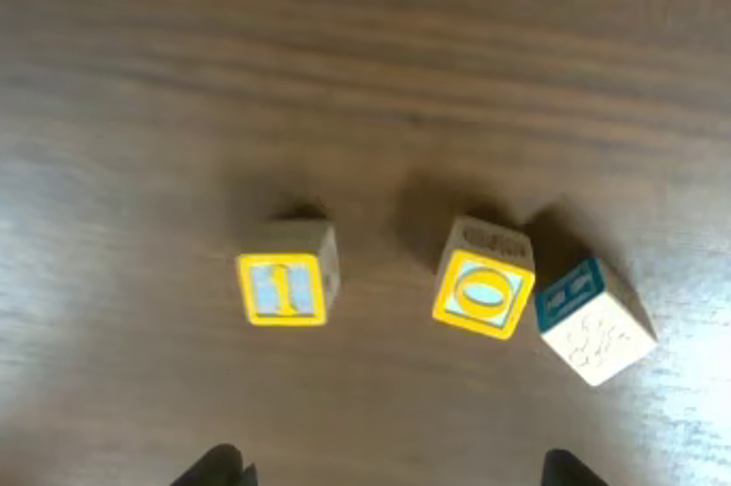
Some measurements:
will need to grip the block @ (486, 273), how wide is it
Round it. The width across the block @ (486, 273) works out to 3 centimetres.
